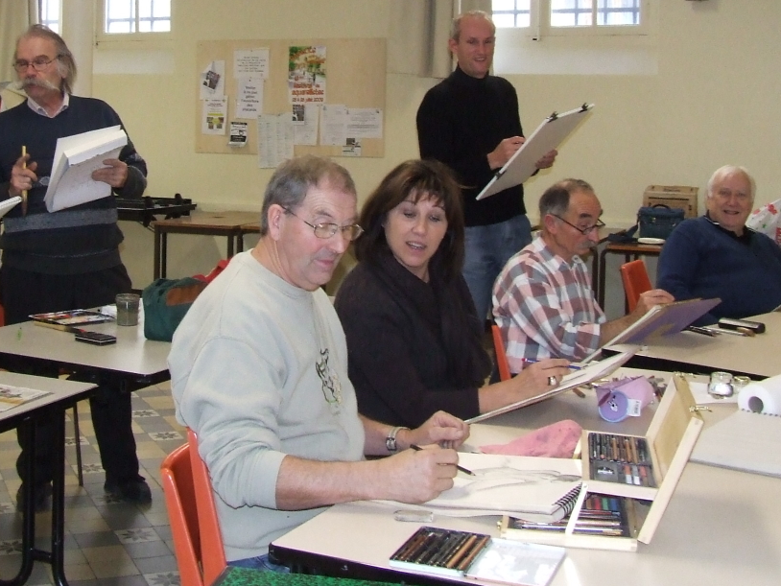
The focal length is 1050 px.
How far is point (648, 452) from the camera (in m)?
1.793
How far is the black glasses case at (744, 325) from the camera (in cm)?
343.6
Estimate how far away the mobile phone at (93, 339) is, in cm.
319.1
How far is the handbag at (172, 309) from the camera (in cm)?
319.9
